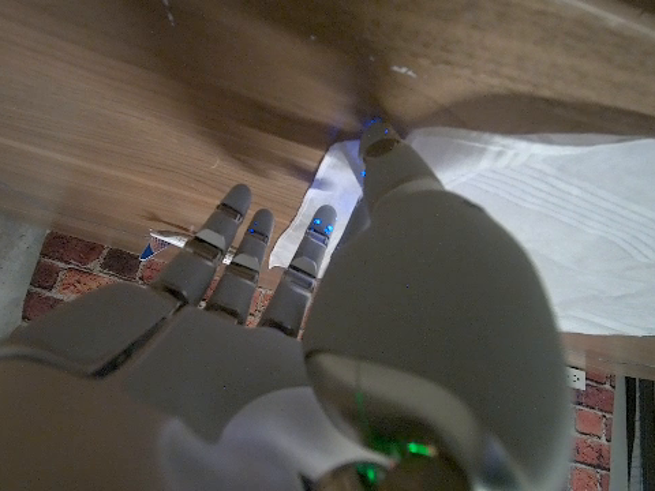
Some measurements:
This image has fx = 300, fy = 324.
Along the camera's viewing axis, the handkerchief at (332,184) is 18.6 centimetres out.
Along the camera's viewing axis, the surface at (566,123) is 12.0 centimetres out.
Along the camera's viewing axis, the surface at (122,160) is 22.1 centimetres out.
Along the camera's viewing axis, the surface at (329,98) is 12.8 centimetres out.
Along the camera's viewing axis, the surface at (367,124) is 13.5 centimetres out.
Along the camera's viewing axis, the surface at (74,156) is 23.1 centimetres out.
